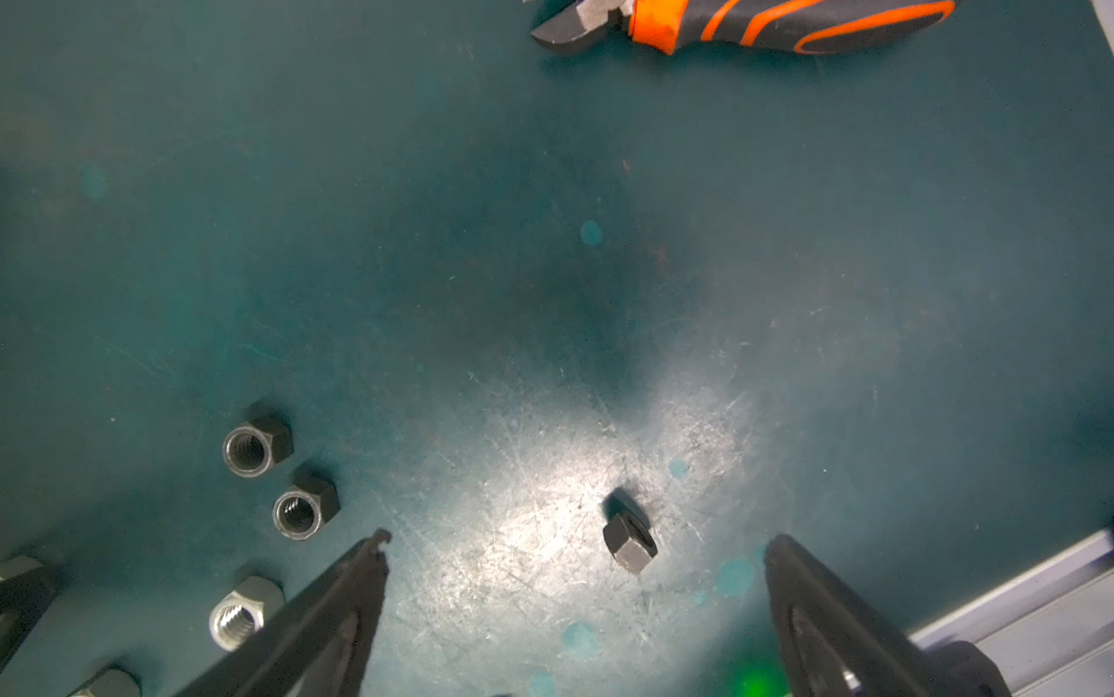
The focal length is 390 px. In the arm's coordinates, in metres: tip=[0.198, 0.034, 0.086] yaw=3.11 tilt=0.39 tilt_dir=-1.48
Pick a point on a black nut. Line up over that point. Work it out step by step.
Black nut: at (630, 543)
Going straight down, the gripper lands at: (579, 445)
Error right in the picture ≈ 0.020 m
Error up in the picture ≈ -0.029 m
Picture right, in the arm's axes = (cos(yaw), sin(yaw)) = (cos(3.11), sin(3.11)) = (-1.000, 0.032)
Picture up, in the arm's axes = (-sin(yaw), cos(yaw)) = (-0.032, -1.000)
Move = error right × picture right + error up × picture up = 0.020 × (-1.000, 0.032) + (-0.029) × (-0.032, -1.000) = (-0.019, 0.030) m
New position = tip + move = (0.198, 0.034) + (-0.019, 0.030) = (0.179, 0.064) m
Distance to move = √((-0.019)² + 0.030²) = 0.036 m
Lined up already (within 0.02 m)? 0.036 ≥ 0.02, so no
